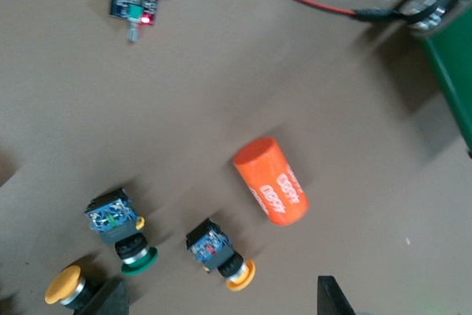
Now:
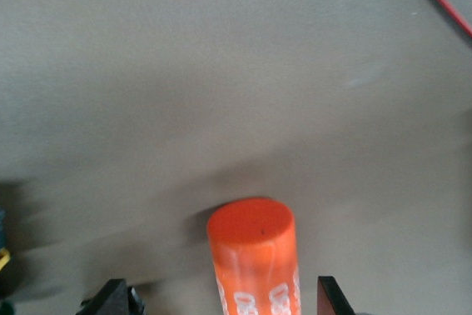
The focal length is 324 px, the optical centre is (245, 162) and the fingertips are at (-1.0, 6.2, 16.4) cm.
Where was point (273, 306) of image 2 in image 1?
[282, 187]
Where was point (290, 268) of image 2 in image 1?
[283, 165]
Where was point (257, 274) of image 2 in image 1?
[266, 173]
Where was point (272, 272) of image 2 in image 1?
[273, 169]
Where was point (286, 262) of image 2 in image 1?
[279, 162]
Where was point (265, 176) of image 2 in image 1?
[252, 126]
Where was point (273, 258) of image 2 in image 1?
[271, 162]
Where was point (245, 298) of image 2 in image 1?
[267, 188]
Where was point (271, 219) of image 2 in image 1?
[263, 144]
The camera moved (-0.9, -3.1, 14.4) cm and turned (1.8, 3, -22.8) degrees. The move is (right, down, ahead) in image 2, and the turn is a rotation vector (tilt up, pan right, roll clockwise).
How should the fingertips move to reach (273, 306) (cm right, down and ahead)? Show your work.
Match in image 1: (282, 187)
Lens distortion: small
Without the rotation = (282, 187) rotated by (-1.8, -3, 22.8) degrees = (251, 206)
Parallax in y = 206 - 306 = -100 px
Pixels from centre = 206 - 162 = 44 px
Depth = (focal length * move down - pixels from centre * move ahead) / parallax = (324 * (-3.1) - 44 * 14.4) / (-100) = (-1004.4 - 633.6) / (-100) = -1638 / (-100) = 16.4 cm
Right of the camera = (x - centre x) * depth / focal length = (273 - 245) * 16.4 / 324 = 1.4 cm
Down from the camera = (y - centre y) * depth / focal length = (306 - 162) * 16.4 / 324 = 7.3 cm
From the fingertips = (right, down, depth) - fingertips = (1.4, 7.3, 16.4) - (-1.0, 6.2, 16.4) = (2.4, 1.1, 0.0) cm
Is that point where the fingertips would close? maybe
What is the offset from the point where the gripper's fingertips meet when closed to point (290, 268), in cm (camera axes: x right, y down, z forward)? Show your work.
Match in image 1: (283, 165)
Lens distortion: small
Without the rotation = (283, 165) rotated by (-1.8, -3, 22.8) degrees = (260, 186)
Parallax in y = 186 - 268 = -82 px
Pixels from centre = 186 - 162 = 24 px
Depth = (focal length * move down - pixels from centre * move ahead) / parallax = (324 * (-3.1) - 24 * 14.4) / (-82) = (-1004.4 - 345.6) / (-82) = -1350 / (-82) = 16.5 cm
Right of the camera = (x - centre x) * depth / focal length = (290 - 245) * 16.5 / 324 = 2.3 cm
Down from the camera = (y - centre y) * depth / focal length = (268 - 162) * 16.5 / 324 = 5.4 cm
From the fingertips = (right, down, depth) - fingertips = (2.3, 5.4, 16.5) - (-1.0, 6.2, 16.4) = (3.3, -0.8, 0.1) cm
Is that point where the fingertips would close? maybe
